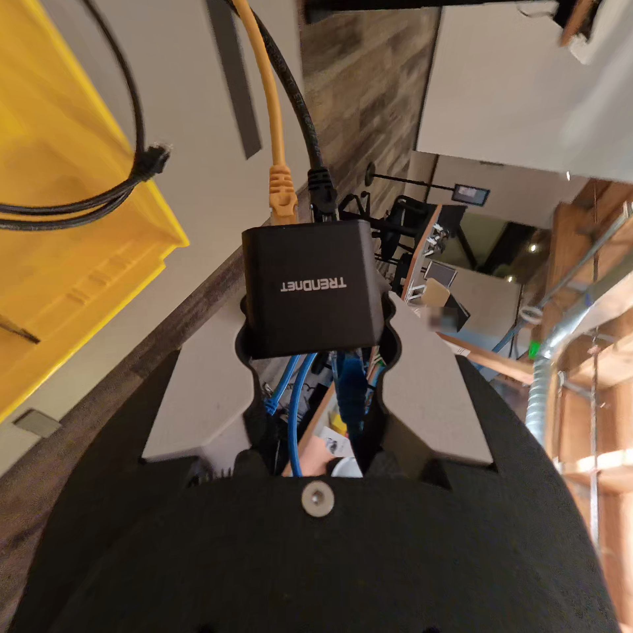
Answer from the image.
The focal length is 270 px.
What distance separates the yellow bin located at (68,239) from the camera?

about 266 millimetres

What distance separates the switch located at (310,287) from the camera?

about 102 millimetres

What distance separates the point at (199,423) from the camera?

about 67 millimetres

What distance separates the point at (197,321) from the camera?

about 1422 millimetres

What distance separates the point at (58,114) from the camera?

about 194 millimetres

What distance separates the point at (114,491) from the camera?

about 54 millimetres

